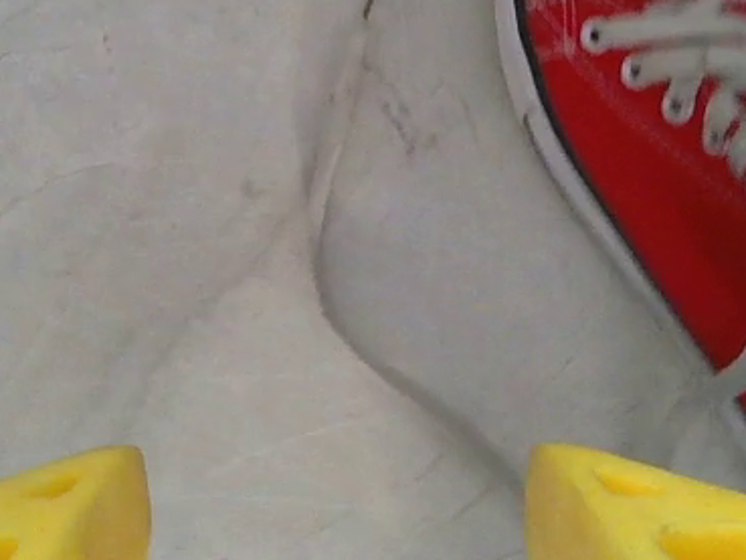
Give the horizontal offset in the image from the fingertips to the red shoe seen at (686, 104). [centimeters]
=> right by 10 centimeters
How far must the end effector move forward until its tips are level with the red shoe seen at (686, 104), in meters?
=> 0.15 meters
